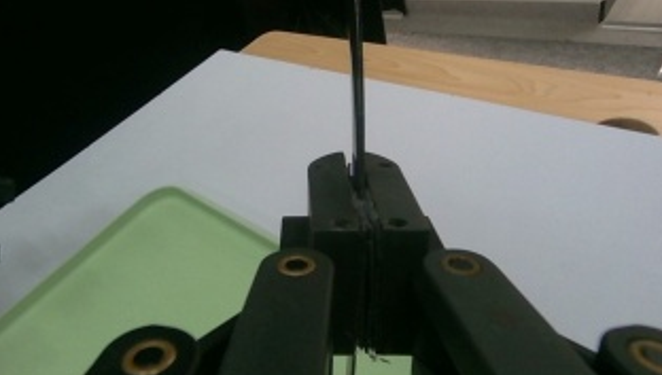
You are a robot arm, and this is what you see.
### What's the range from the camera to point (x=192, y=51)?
147.5 cm or so.

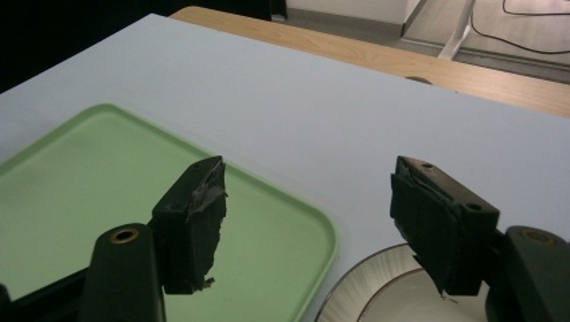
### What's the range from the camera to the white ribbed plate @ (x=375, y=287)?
19.8 cm or so.

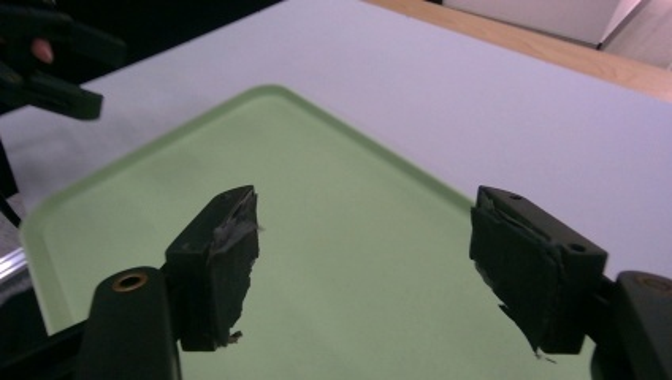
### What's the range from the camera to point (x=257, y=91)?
38.1 cm or so.

